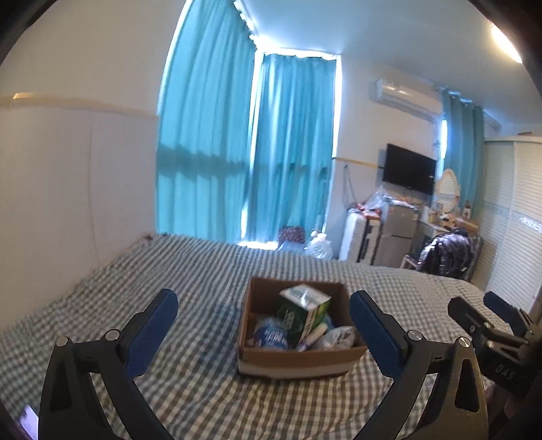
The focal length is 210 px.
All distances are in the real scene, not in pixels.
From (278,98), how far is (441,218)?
7.562ft

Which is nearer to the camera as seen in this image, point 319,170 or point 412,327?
point 412,327

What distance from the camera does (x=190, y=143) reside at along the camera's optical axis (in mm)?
1044

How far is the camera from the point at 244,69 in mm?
1449

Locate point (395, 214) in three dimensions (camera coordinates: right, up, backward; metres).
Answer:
(1.283, 0.170, -1.725)

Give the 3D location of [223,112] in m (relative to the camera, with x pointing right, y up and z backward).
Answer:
(-0.282, 0.853, -1.292)

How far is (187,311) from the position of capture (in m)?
0.443

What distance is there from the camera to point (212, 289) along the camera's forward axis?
0.537 m

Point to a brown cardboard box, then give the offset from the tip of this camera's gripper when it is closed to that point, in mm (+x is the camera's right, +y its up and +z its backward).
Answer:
[291, 362], offset (46, -169, -147)

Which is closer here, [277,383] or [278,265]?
[277,383]

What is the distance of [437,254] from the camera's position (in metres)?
1.106

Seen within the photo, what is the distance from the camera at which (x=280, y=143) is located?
86.63 inches

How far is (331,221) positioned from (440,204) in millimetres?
1388

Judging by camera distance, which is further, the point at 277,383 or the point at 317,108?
the point at 317,108

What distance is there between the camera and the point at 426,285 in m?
0.557

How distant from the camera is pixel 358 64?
1658 millimetres

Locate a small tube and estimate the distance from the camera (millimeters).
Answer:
(313,335), 362 millimeters

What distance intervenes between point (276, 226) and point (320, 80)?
1885mm

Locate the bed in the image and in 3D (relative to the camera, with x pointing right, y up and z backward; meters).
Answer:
(169, 278), at (-0.268, -0.133, -0.552)

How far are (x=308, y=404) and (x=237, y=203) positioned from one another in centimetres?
195.4

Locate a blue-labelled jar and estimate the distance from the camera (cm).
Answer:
(271, 335), 32.3 cm
